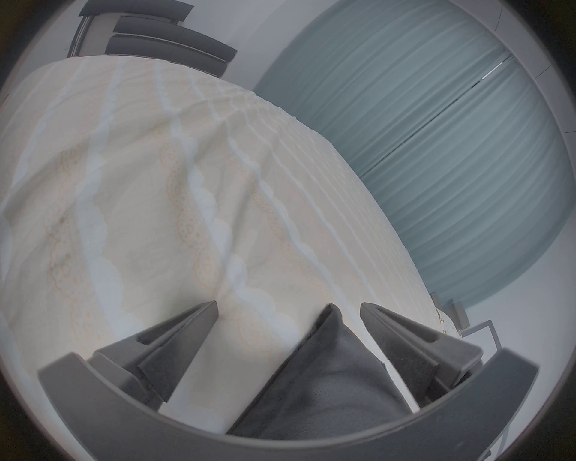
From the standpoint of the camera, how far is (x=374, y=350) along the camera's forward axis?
0.471 feet

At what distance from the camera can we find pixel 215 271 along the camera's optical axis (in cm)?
8.6

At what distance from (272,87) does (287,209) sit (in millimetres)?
2003

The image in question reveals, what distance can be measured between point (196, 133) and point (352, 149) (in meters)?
1.374

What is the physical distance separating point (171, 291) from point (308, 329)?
96 mm

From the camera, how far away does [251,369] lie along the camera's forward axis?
66 mm

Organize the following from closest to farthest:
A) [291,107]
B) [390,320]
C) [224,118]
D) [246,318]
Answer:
1. [390,320]
2. [246,318]
3. [224,118]
4. [291,107]

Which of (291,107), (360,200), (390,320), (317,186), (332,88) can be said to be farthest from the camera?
(291,107)

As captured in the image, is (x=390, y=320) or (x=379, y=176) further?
(x=379, y=176)

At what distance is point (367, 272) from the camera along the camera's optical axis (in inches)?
9.06

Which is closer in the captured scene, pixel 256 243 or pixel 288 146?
pixel 256 243

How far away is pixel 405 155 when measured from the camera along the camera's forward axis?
0.971m

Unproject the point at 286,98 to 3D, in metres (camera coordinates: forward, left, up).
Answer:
(1.342, 0.010, 1.390)

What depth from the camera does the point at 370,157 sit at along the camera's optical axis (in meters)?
1.126

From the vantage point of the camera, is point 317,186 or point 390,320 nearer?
point 390,320

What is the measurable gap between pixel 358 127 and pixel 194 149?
1434mm

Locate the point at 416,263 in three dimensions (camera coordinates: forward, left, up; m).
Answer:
(1.124, -1.151, -0.295)

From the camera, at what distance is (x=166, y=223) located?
0.078 metres

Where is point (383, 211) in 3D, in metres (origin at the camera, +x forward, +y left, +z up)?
(1.193, -0.821, 0.158)

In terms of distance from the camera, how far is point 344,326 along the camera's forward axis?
4.76 inches

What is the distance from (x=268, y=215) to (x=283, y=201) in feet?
0.122

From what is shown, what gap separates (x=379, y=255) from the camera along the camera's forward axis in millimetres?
327
